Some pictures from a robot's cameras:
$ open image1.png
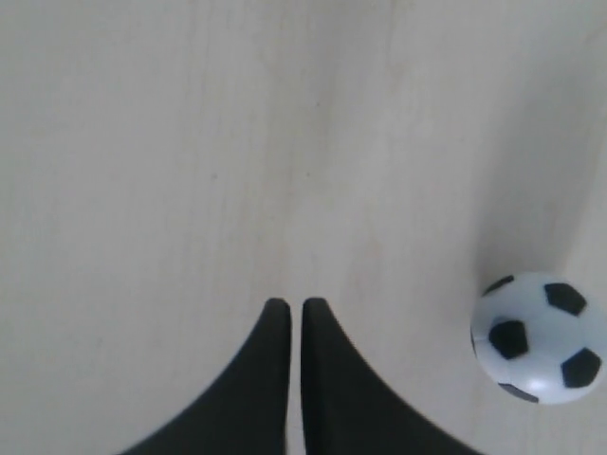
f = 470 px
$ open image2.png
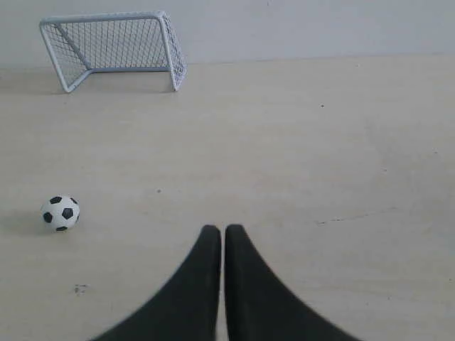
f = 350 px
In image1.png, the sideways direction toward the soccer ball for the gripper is right.
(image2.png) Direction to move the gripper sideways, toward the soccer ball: left.
